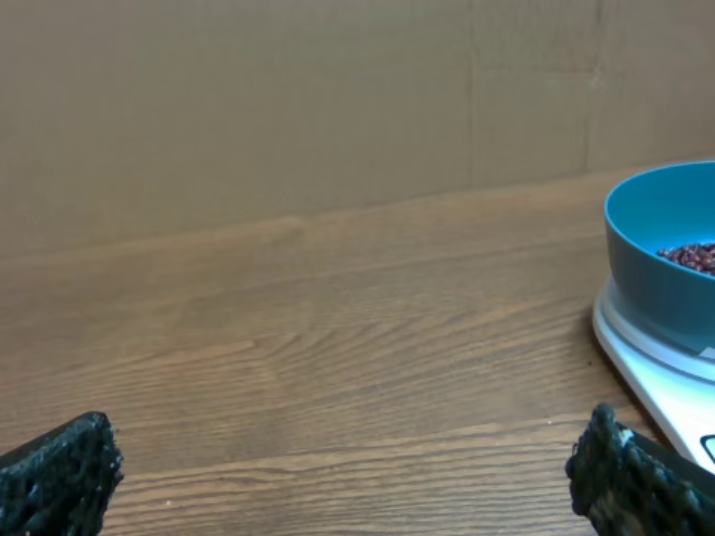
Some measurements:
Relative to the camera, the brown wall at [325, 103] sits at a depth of 556 mm.
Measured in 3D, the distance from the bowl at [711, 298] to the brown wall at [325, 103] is 434 mm.
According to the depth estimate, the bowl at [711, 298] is 235 mm from the camera.
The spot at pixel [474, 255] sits 475 mm from the camera.
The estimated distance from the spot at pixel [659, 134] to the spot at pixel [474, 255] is 326 mm.
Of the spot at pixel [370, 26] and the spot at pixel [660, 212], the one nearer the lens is the spot at pixel [660, 212].
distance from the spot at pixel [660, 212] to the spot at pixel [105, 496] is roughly 380 mm
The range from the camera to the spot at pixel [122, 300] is 490 mm.
